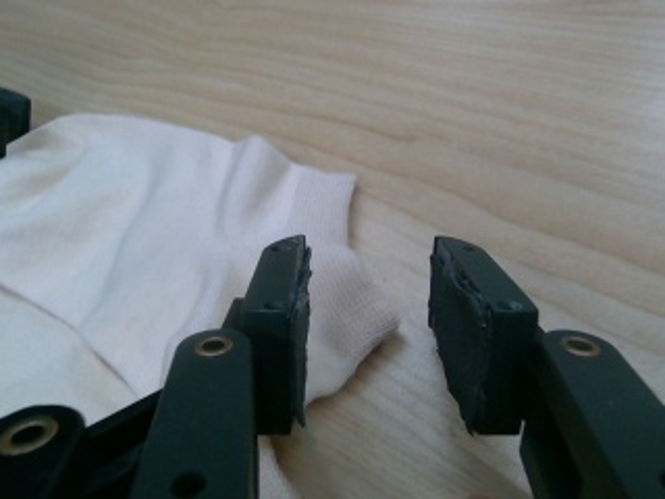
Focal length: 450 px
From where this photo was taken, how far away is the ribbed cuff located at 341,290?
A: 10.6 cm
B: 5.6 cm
A
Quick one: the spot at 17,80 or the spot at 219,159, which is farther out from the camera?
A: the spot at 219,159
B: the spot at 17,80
B
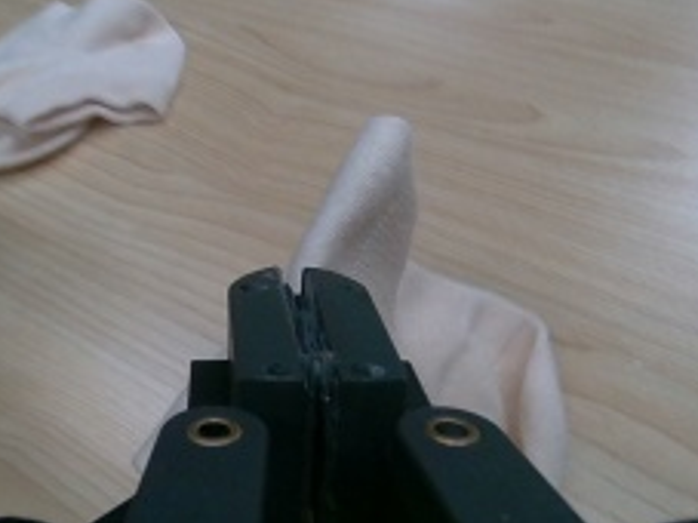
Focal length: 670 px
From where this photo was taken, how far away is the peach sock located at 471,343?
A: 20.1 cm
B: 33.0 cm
A
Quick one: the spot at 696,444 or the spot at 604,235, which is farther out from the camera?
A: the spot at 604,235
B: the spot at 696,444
A
